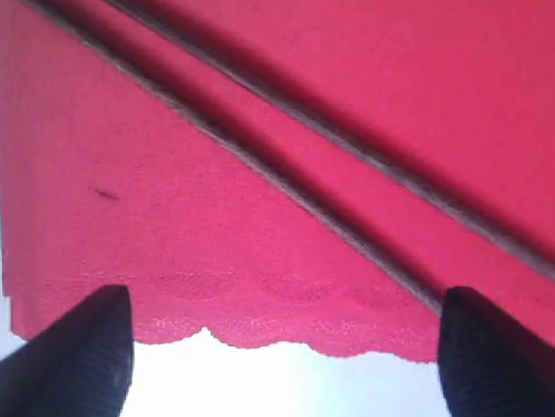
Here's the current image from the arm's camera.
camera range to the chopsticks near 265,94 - 17 centimeters
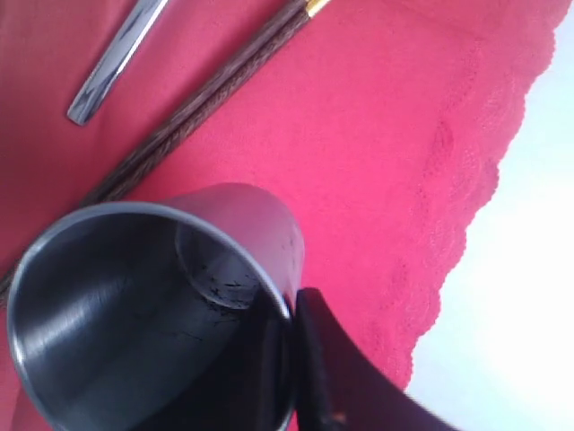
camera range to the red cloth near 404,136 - 22 centimeters
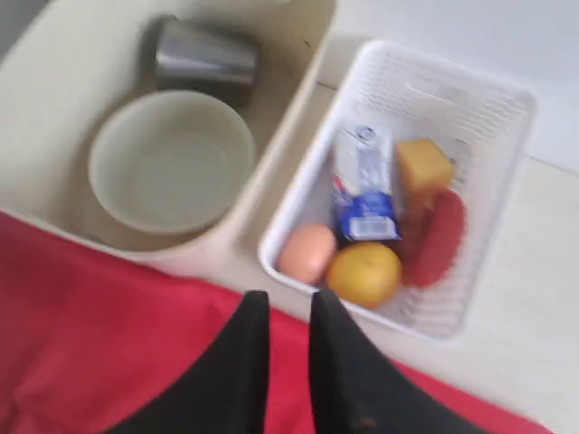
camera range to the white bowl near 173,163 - 40 centimeters
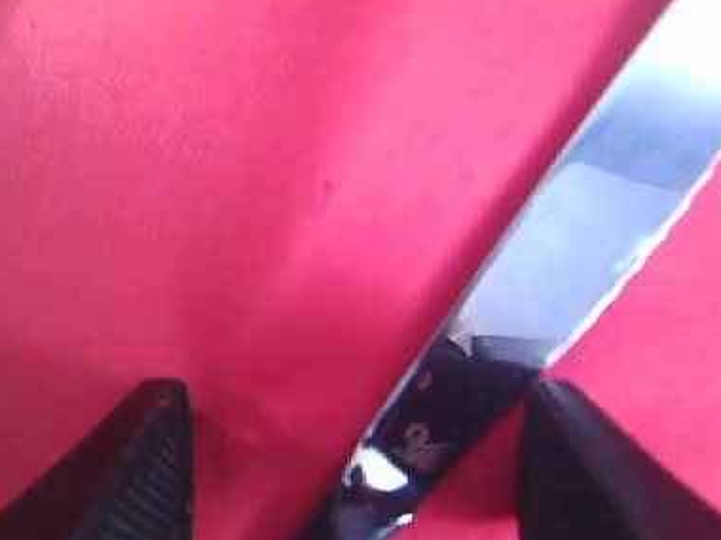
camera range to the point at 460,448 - 12 centimeters
